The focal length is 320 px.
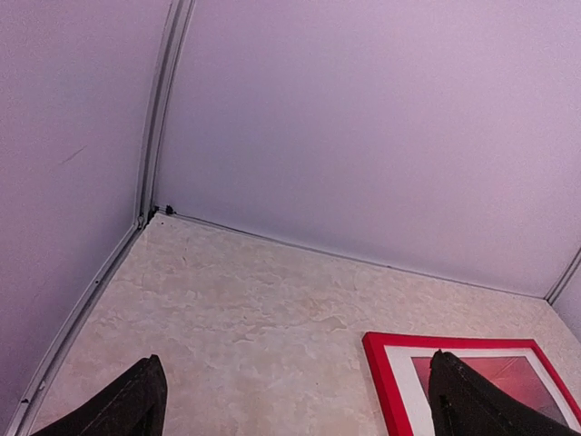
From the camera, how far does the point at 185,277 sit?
0.453 meters

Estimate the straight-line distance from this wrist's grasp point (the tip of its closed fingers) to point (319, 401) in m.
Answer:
0.290

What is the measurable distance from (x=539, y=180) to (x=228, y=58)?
73.9 cm

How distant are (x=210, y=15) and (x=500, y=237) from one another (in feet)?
2.598

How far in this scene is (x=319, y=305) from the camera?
490 millimetres

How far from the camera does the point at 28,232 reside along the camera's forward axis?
0.780 feet

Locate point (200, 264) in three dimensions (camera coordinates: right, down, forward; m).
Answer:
(-0.144, 0.073, 0.491)

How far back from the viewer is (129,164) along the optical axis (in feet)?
1.568

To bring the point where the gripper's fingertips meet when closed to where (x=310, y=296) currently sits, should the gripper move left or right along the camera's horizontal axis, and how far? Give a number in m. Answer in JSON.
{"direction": "right", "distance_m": 0.030}

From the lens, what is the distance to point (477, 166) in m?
0.593

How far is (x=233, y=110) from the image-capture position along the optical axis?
531 mm

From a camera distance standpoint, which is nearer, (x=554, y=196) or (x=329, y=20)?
(x=329, y=20)

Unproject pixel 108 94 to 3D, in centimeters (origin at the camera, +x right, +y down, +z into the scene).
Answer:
(-22.9, -15.6, 33.6)

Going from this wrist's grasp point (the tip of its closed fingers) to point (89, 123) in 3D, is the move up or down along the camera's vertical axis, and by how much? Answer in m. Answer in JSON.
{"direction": "up", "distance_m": 0.162}

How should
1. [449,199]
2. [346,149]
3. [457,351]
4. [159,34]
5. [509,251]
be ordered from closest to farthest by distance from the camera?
1. [159,34]
2. [457,351]
3. [346,149]
4. [449,199]
5. [509,251]

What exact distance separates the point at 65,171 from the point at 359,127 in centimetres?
46.8

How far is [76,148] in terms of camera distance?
0.299 m

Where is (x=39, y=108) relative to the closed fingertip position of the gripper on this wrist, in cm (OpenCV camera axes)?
(-22.3, -14.8, 11.6)

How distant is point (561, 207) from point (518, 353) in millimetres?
438

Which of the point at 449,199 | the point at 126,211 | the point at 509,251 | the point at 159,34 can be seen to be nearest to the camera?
the point at 159,34

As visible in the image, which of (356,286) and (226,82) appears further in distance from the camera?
(356,286)

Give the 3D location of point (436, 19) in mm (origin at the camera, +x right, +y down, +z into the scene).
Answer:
(261, -359, 460)

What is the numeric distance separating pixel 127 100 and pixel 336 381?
18.71 inches

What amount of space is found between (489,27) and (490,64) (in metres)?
0.077

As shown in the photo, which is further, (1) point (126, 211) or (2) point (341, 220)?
(2) point (341, 220)

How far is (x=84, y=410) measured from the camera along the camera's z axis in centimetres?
5.8

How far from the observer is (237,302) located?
44.3 cm
